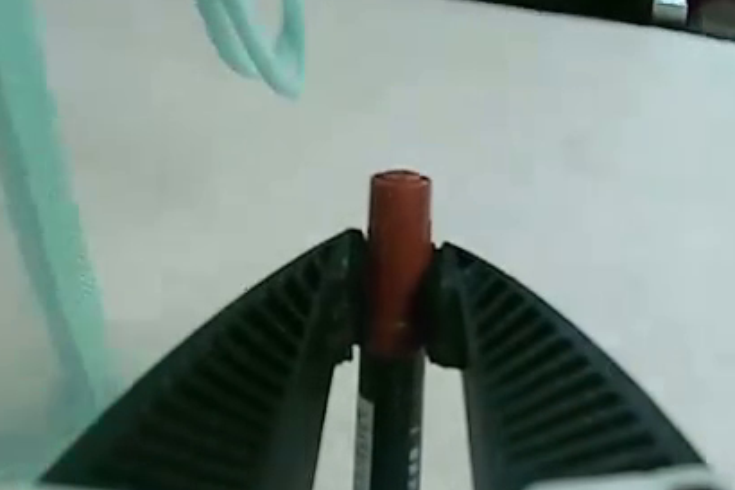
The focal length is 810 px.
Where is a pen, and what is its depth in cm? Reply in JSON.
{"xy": [397, 237], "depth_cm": 12.9}
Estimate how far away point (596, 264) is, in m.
0.302
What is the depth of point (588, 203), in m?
0.325
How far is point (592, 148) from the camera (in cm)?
35.2
